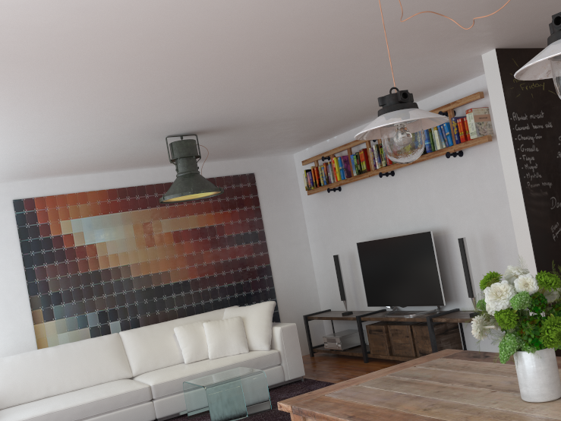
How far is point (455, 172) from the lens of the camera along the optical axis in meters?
6.09

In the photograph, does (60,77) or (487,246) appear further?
(487,246)

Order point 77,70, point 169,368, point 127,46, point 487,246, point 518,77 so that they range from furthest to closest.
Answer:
1. point 169,368
2. point 487,246
3. point 77,70
4. point 127,46
5. point 518,77

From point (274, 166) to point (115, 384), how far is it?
3448mm

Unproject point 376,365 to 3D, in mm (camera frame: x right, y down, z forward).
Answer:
(989, 1592, 6838)

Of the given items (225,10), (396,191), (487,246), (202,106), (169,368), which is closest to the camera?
(225,10)

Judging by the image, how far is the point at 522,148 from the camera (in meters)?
4.83

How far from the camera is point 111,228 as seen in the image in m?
7.38

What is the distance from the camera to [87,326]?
7126mm

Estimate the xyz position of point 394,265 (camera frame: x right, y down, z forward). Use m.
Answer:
(1.15, 0.56, 6.75)

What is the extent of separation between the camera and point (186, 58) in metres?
3.82

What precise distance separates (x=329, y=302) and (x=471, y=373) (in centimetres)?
564

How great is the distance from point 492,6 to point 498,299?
2275mm

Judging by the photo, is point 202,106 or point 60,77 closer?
point 60,77

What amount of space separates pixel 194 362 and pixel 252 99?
9.20ft

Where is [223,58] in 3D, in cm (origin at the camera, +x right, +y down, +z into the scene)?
(-33, -88, 394)

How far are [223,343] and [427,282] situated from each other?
2.05 m

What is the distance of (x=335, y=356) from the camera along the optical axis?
7.80 metres

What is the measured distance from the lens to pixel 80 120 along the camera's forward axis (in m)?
4.86

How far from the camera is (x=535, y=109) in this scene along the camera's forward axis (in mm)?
4947

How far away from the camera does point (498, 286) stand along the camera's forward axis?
217 cm

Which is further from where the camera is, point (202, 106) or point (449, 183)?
point (449, 183)

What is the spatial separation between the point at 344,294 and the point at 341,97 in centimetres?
269
